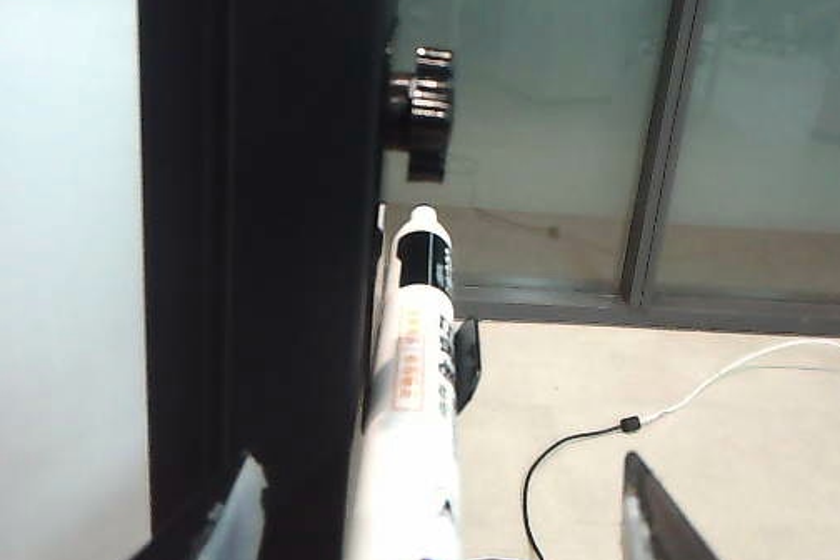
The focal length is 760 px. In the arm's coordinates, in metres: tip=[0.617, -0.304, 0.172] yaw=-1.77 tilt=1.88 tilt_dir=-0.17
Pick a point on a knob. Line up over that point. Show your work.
Knob: pixel (417, 114)
Going straight down, the gripper lands at: (437, 524)
Offset right in the image ≈ -0.011 m
Offset up in the image ≈ 0.031 m
Image right, in the arm's axes = (cos(yaw), sin(yaw)) = (cos(-1.77), sin(-1.77)) = (-0.198, -0.980)
Image up, in the arm's axes = (-sin(yaw), cos(yaw)) = (0.980, -0.198)
Move = offset right × image right + offset up × image up = -0.011 × (-0.198, -0.980) + 0.031 × (0.980, -0.198) = (0.033, 0.005) m
Goal = tip + move = (0.617, -0.304) + (0.033, 0.005) = (0.650, -0.299) m
Distance to move = √(0.033² + 0.005²) = 0.033 m
Already lined up (within 0.02 m)? 0.033 ≥ 0.02, so no
